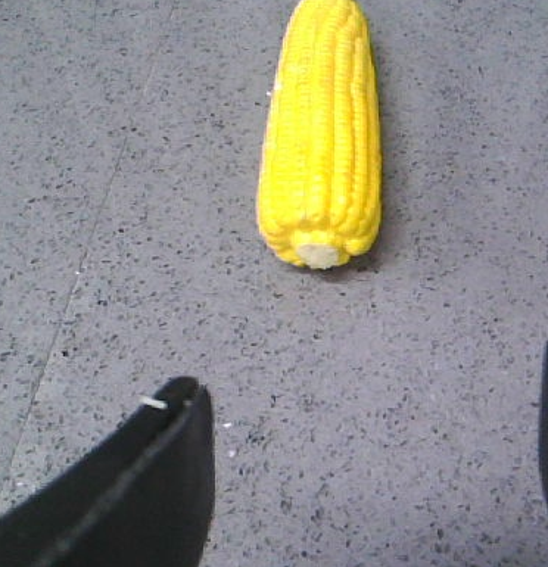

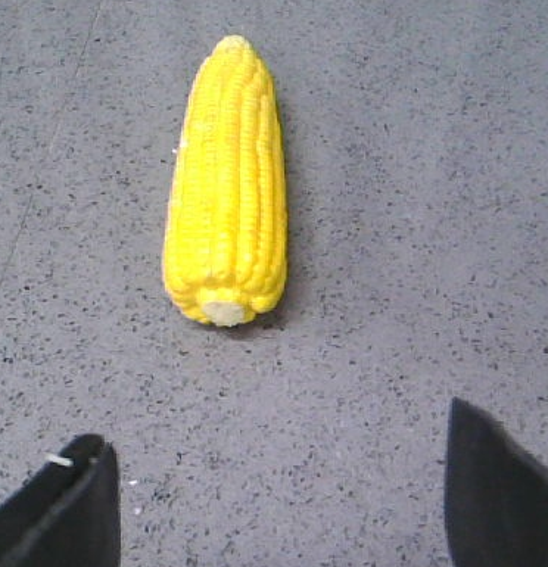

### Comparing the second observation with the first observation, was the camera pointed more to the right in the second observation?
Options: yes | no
yes

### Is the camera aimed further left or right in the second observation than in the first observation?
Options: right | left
right

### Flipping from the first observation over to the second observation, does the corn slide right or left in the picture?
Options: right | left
left

